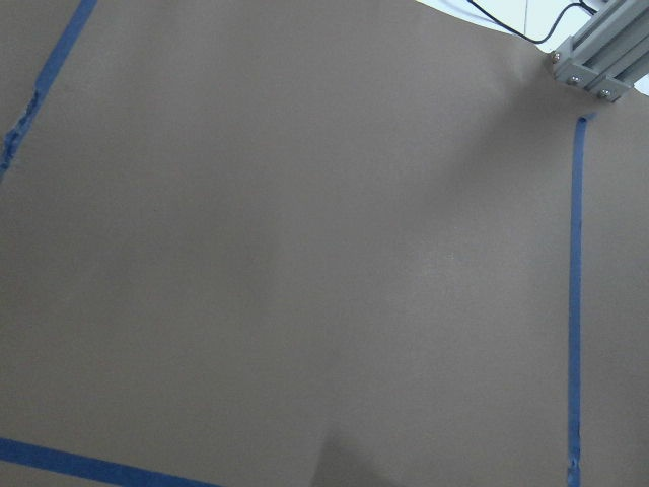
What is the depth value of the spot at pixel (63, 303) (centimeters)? The spot at pixel (63, 303) sits about 26 cm away.
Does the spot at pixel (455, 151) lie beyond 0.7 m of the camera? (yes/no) No.
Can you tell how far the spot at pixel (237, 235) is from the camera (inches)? Roughly 12 in.
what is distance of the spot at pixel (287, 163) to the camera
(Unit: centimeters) Roughly 32 cm.
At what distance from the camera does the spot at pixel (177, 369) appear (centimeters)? Roughly 26 cm from the viewpoint.
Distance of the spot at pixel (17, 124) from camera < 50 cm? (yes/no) Yes.
